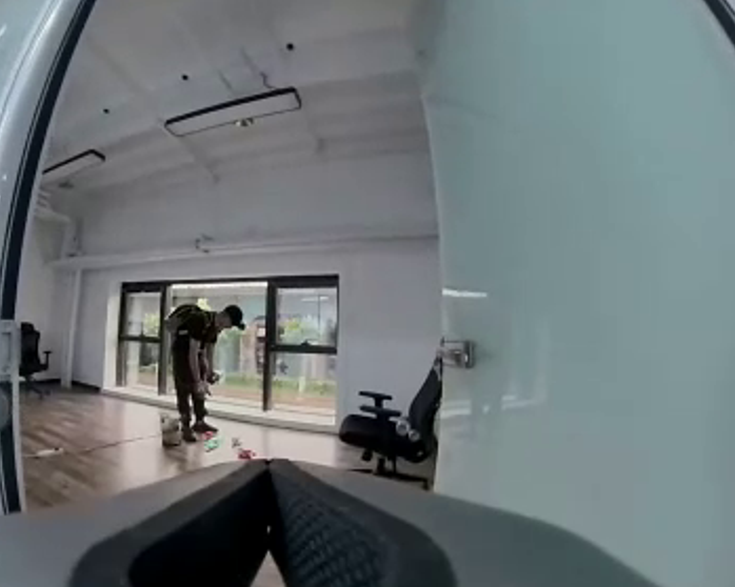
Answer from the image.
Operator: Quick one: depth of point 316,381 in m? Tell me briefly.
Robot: Close to 3.86 meters.
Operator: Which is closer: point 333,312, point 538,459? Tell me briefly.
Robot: Point 538,459 is the nearer one.
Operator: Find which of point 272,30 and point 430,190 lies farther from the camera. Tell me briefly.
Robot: Point 430,190 is farther.
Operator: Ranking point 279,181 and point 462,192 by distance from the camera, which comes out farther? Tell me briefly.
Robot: My answer is point 279,181.
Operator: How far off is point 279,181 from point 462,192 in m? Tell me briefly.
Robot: Estimated: 3.24 meters.
